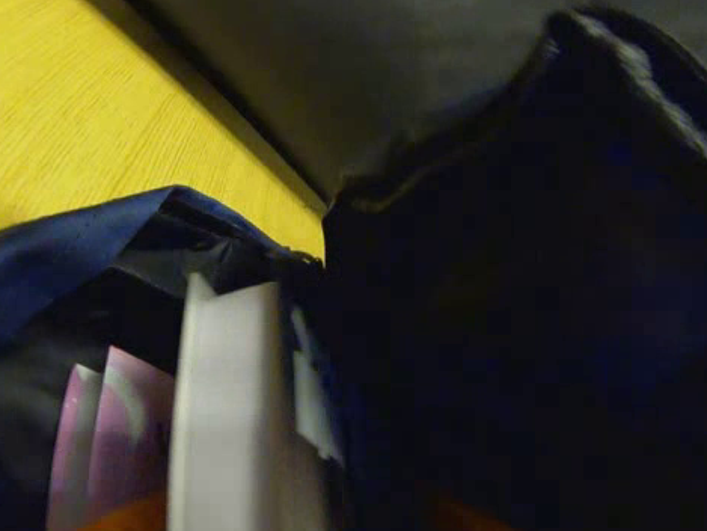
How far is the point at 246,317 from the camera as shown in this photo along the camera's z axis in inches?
3.73

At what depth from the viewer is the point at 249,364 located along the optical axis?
0.09 meters

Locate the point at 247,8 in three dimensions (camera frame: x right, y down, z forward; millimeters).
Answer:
(-70, -206, 288)

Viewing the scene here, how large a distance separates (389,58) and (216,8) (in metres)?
0.13

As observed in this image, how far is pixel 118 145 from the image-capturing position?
10.09 inches

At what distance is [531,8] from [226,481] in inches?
13.50

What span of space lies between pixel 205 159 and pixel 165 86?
0.07 metres

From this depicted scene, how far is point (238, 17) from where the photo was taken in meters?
0.30

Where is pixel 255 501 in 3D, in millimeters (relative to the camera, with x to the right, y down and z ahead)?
(-16, 46, 72)

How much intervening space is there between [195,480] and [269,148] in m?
0.39

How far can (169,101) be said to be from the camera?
0.32 meters

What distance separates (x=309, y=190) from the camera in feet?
1.56

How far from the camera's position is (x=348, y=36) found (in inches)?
12.06

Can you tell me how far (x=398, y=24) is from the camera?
294mm

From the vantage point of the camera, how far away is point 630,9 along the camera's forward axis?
253 mm

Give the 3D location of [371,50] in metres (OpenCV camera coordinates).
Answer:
(0.015, -0.175, 0.315)

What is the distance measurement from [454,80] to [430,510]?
321 mm
